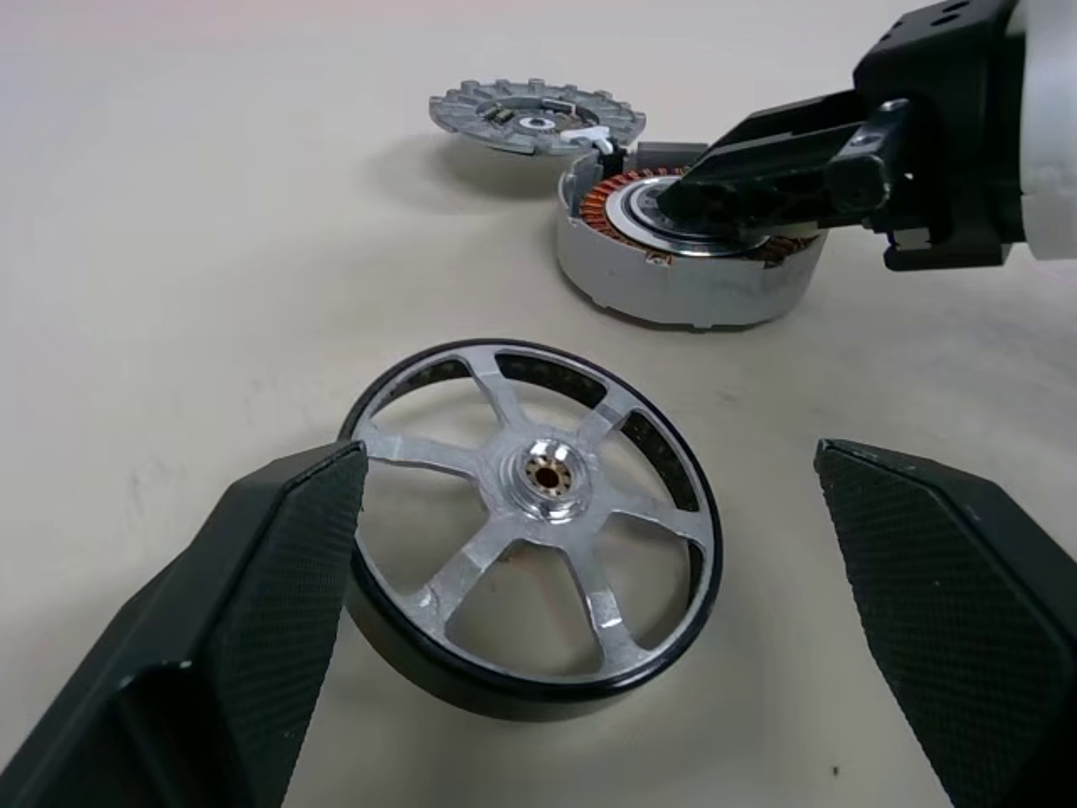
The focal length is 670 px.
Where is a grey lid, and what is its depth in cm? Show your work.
Pixel: (514, 116)
Opposite edges: (431, 116), (645, 116)
Apparent size = 645 − 431 = 214 px
Physical size ≈ 8.8 cm
Distance from the camera = focal length × physical size ÷ apparent size = 670 × 8.8 ÷ 214 = 27.6 cm
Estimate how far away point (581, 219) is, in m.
0.223
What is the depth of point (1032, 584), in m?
0.062
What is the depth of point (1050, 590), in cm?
6.1
